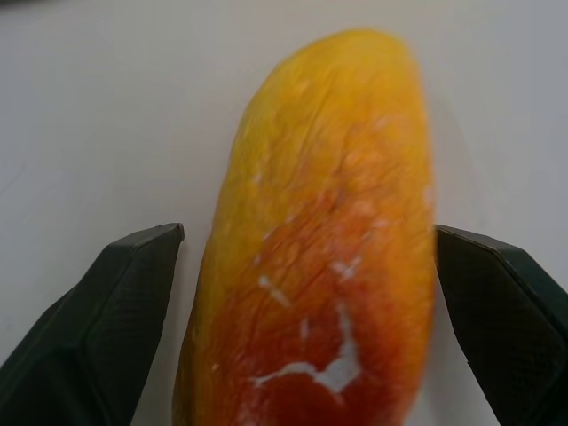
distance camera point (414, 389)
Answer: roughly 67 mm
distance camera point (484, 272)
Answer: roughly 72 mm
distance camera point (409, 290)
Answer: roughly 65 mm
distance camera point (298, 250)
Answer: roughly 62 mm
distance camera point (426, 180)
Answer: roughly 77 mm
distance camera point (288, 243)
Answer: roughly 62 mm
